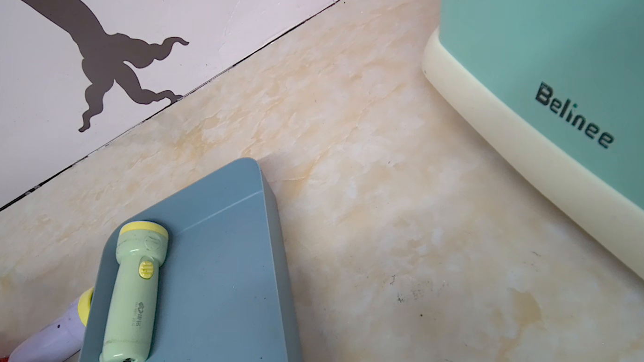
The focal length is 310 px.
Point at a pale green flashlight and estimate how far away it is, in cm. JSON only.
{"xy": [141, 249], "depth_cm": 30.3}
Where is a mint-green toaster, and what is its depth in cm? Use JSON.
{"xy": [601, 53], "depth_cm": 13.3}
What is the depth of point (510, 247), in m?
0.21
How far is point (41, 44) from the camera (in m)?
0.46
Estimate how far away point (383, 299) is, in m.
0.22
